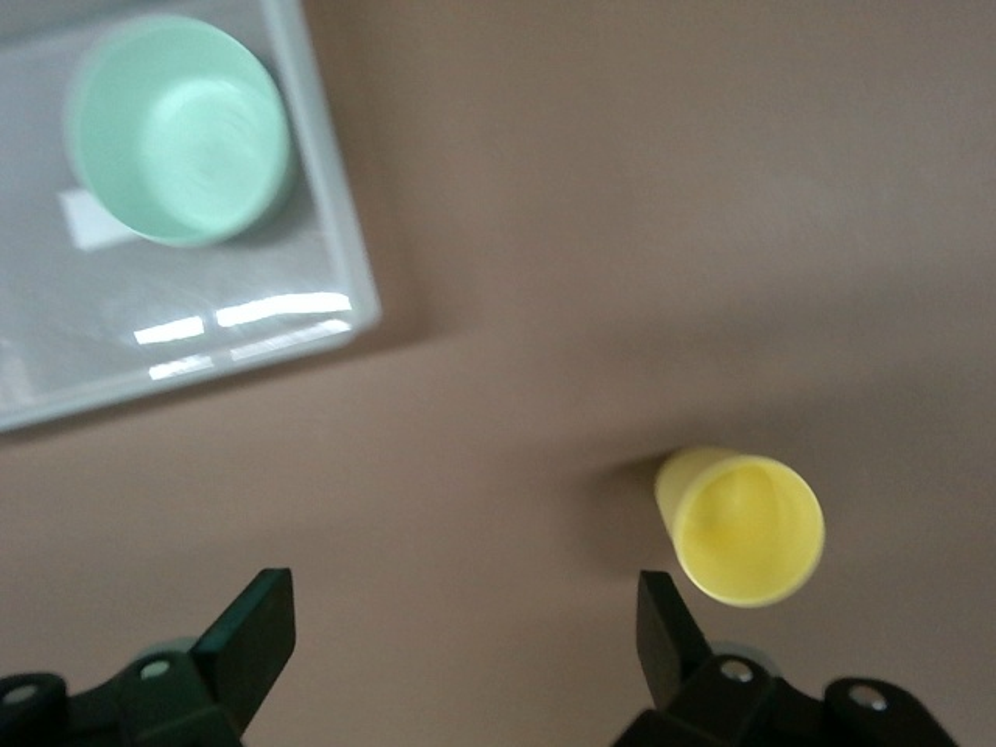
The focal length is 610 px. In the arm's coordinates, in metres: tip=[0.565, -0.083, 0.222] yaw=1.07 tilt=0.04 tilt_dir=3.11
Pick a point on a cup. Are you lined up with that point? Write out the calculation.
Cup: at (741, 517)
Where the gripper would land: (493, 458)
Error right in the image ≈ 0.153 m
Error up in the image ≈ -0.038 m
Image right, in the arm's axes = (cos(yaw), sin(yaw)) = (cos(1.07), sin(1.07)) = (0.480, 0.877)
Image up, in the arm's axes = (-sin(yaw), cos(yaw)) = (-0.877, 0.480)
Move = error right × image right + error up × image up = 0.153 × (0.480, 0.877) + (-0.038) × (-0.877, 0.480) = (0.107, 0.116) m
Target = tip + move = (0.565, -0.083) + (0.107, 0.116) = (0.672, 0.033) m
Length of the move = √(0.107² + 0.116²) = 0.158 m
Lined up (within 0.02 m)? 0.158 ≥ 0.02, so no
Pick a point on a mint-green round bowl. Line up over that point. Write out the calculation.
Mint-green round bowl: at (178, 133)
Where the gripper would land: (493, 458)
Error right in the image ≈ -0.190 m
Error up in the image ≈ 0.208 m
Image right, in the arm's axes = (cos(yaw), sin(yaw)) = (cos(1.07), sin(1.07)) = (0.480, 0.877)
Image up, in the arm's axes = (-sin(yaw), cos(yaw)) = (-0.877, 0.480)
Move = error right × image right + error up × image up = -0.190 × (0.480, 0.877) + 0.208 × (-0.877, 0.480) = (-0.274, -0.067) m
Target = tip + move = (0.565, -0.083) + (-0.274, -0.067) = (0.291, -0.150) m
Length of the move = √((-0.274)² + (-0.067)²) = 0.282 m
Lined up to begin with (within 0.02 m)? 0.282 ≥ 0.02, so no
